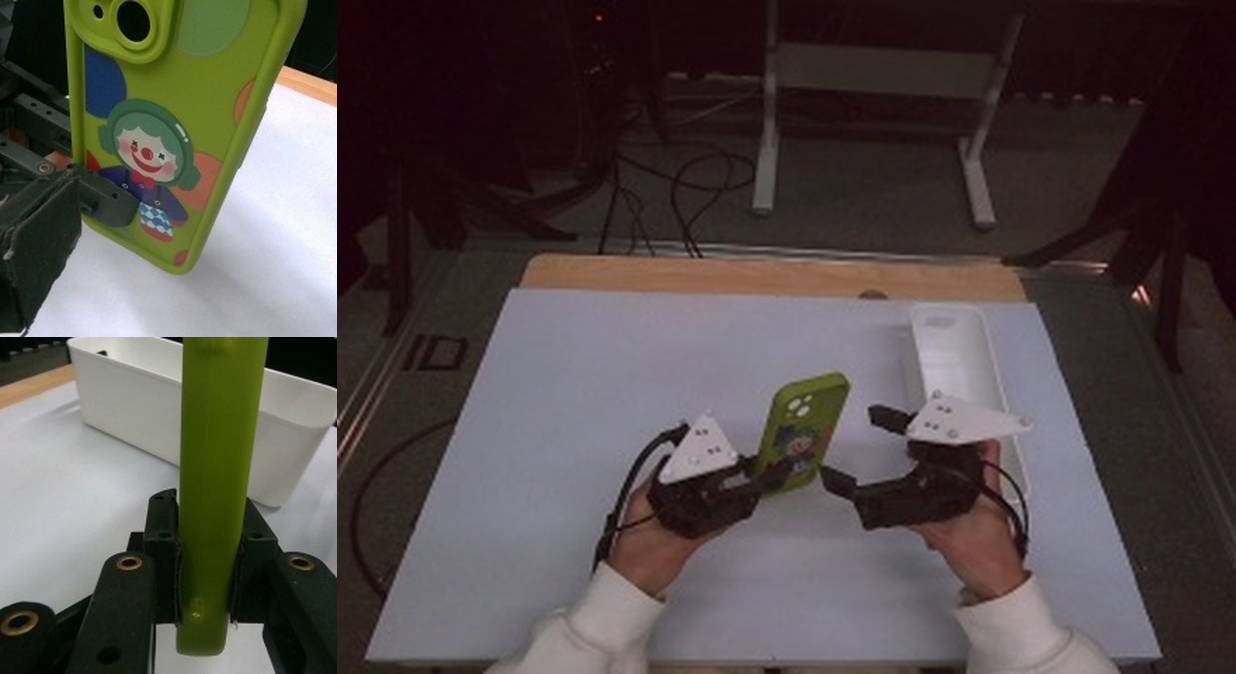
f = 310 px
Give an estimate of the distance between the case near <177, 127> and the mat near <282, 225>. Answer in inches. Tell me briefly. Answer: approx 8.5 inches
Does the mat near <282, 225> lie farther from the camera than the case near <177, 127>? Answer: Yes.
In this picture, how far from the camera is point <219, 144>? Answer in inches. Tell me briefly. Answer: Roughly 4.3 inches from the viewpoint.
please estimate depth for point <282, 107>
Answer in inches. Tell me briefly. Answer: Close to 17.2 inches.
